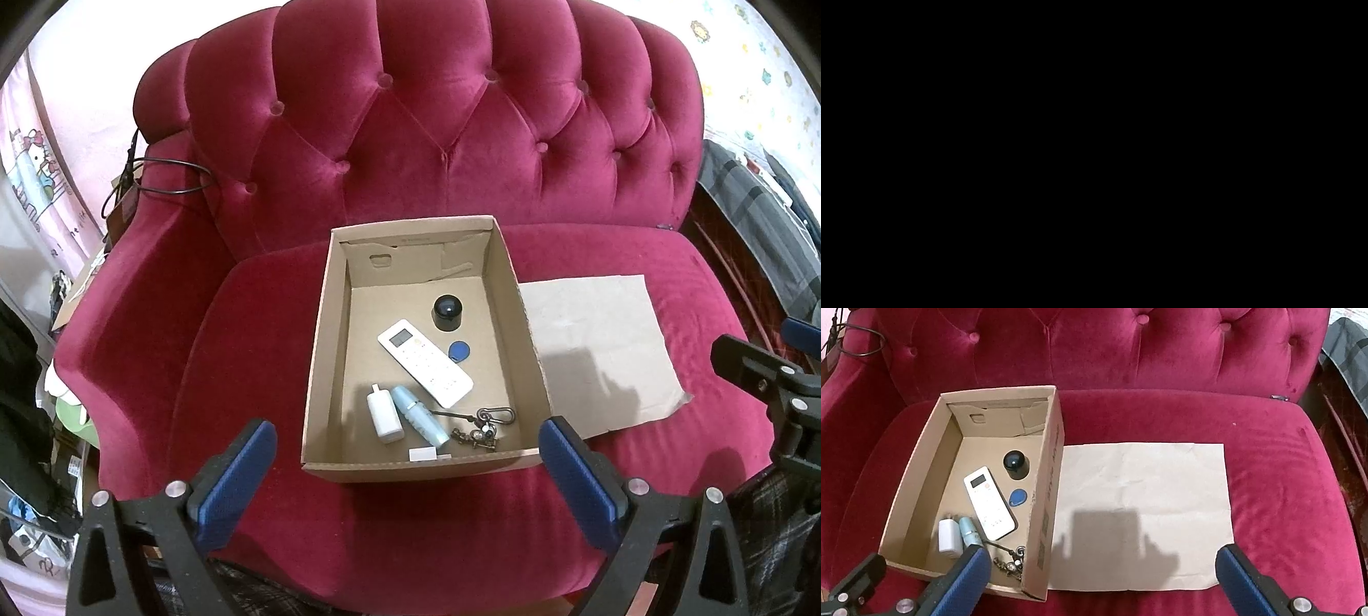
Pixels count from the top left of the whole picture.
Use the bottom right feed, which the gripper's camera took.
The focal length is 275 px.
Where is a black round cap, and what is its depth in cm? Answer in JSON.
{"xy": [1015, 464], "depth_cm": 41.6}
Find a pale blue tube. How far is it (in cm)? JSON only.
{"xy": [970, 531], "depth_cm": 36.8}
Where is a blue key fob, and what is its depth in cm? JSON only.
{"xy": [1017, 498], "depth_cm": 41.8}
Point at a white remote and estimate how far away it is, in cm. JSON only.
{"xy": [988, 502], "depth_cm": 39.3}
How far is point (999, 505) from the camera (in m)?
0.389
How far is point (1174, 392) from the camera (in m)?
0.561
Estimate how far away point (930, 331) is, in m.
0.469
